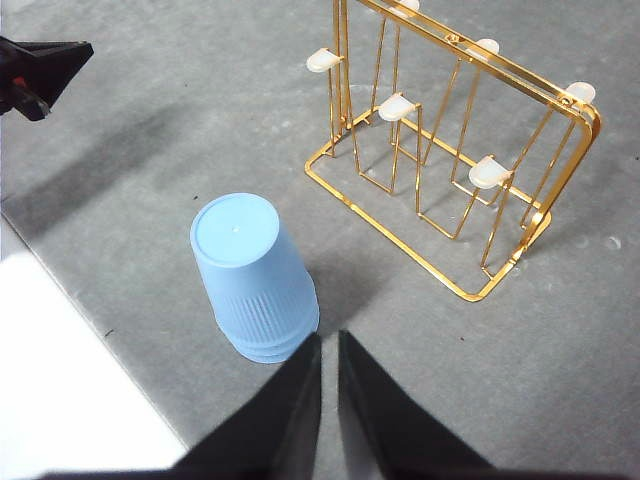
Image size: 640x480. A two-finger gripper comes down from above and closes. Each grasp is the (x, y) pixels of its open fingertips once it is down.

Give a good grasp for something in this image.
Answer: [[191, 292], [308, 238]]

